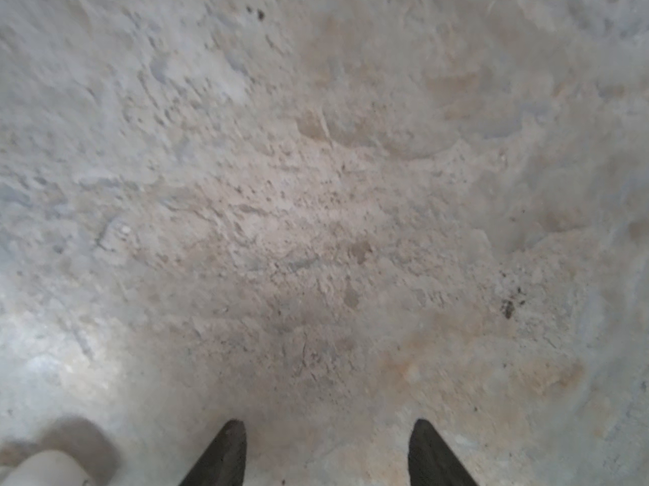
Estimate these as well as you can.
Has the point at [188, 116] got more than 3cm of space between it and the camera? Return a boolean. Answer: True
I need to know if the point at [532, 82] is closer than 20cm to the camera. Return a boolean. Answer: True
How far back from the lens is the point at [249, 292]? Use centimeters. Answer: Around 9.1cm
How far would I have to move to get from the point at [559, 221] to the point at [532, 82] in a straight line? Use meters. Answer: Around 0.045m
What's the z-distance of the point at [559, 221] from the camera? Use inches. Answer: Around 4.7in
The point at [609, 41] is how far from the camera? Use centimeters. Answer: Around 11.5cm
